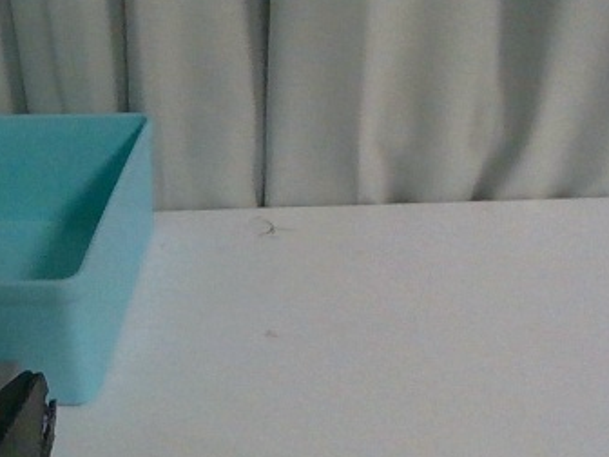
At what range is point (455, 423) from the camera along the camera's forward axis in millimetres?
455

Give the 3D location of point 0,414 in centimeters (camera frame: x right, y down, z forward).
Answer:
(-3.7, 2.2, 8.5)

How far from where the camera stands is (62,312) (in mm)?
401

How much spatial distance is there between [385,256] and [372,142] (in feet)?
0.342

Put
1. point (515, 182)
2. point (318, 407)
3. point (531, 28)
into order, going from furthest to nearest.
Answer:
point (515, 182) > point (531, 28) > point (318, 407)

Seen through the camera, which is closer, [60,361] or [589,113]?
[60,361]

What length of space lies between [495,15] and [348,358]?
30.4 cm

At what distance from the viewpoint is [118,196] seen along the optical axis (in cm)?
47.3

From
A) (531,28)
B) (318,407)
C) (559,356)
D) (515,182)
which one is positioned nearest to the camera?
(318,407)

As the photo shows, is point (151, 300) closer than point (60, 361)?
No

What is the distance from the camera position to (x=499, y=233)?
0.639 m

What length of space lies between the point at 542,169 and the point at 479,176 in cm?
5.6

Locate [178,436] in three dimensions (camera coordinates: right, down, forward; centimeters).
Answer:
(-7.7, 12.7, 43.8)

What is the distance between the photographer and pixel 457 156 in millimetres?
660

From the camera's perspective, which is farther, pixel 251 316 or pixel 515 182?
pixel 515 182

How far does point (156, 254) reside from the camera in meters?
0.599

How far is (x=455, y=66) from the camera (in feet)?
1.992

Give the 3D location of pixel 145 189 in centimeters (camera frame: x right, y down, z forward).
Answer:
(-12.8, -3.2, 57.7)

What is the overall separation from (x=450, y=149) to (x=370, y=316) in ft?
0.639

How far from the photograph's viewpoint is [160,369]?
0.486m

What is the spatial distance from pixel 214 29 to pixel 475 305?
29.4 cm

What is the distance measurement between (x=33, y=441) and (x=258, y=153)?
1.848 ft

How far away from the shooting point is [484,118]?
0.651 m
